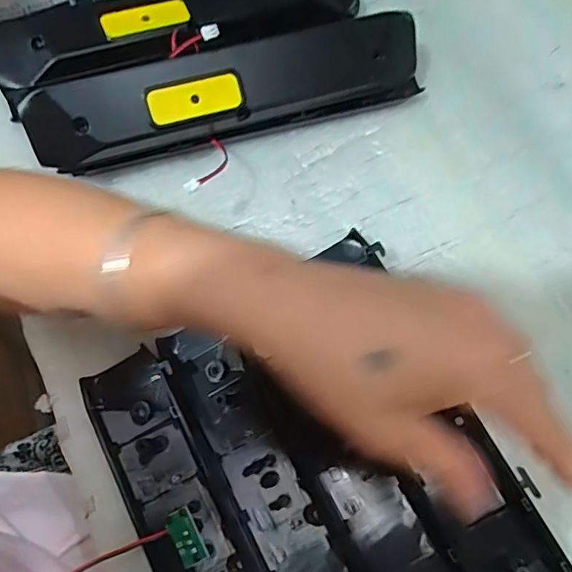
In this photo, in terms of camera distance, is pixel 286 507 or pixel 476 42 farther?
pixel 476 42

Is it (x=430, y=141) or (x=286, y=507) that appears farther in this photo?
(x=430, y=141)

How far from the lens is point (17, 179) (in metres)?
0.246

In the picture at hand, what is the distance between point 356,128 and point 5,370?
877 millimetres

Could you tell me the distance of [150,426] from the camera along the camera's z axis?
0.318 m

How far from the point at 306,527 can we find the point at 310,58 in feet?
1.004

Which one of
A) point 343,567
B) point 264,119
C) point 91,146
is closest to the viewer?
point 343,567

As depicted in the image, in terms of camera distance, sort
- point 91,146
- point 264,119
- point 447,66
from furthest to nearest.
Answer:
point 447,66 → point 264,119 → point 91,146

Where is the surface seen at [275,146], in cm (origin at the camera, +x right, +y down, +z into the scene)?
(-0.9, -10.5, 40.1)

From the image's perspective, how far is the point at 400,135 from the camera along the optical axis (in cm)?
40.5

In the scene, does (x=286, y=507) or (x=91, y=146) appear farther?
(x=91, y=146)

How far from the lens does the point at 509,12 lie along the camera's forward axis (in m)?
0.463

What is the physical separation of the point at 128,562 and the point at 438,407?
21.2cm

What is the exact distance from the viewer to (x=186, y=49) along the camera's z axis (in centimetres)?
35.4

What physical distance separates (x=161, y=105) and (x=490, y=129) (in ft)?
0.808

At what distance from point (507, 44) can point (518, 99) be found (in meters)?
0.058

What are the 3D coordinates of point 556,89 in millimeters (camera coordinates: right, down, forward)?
(217, -156, 429)

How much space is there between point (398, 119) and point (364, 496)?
27.7 centimetres

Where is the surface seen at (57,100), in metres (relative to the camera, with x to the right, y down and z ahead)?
(-0.143, -0.115, 0.331)

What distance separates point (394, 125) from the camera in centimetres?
40.9

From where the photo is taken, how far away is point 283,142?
401mm

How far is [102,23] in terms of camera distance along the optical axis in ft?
1.241

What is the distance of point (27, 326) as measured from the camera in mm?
336
